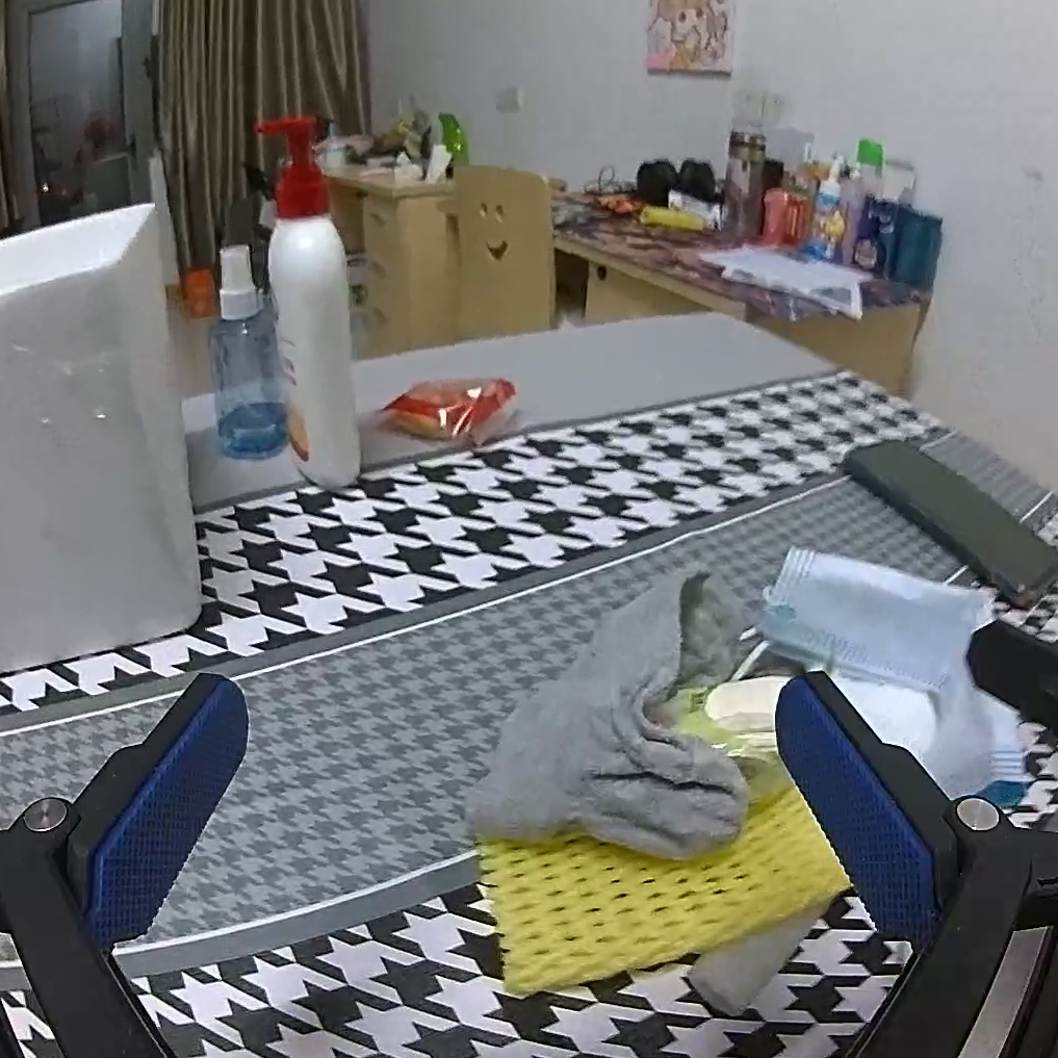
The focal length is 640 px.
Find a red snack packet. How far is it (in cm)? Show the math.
Position in the image: (448, 407)
Edges: (382, 413), (508, 408)
Apparent size = sqrt((508 - 382)^2 + (413 - 408)^2) = 126 px
Physical size: about 8.0 cm
Distance from the camera = focal length * physical size / apparent size = 640 * 8.0 / 126 = 40.6 cm
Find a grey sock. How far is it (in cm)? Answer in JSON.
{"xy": [615, 734], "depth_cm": 15.3}
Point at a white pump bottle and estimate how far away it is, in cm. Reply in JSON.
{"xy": [313, 329], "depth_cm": 30.0}
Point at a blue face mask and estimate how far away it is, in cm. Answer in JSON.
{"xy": [870, 625], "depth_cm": 21.8}
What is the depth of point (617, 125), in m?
1.59
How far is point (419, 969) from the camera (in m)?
0.14
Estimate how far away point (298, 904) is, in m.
0.16
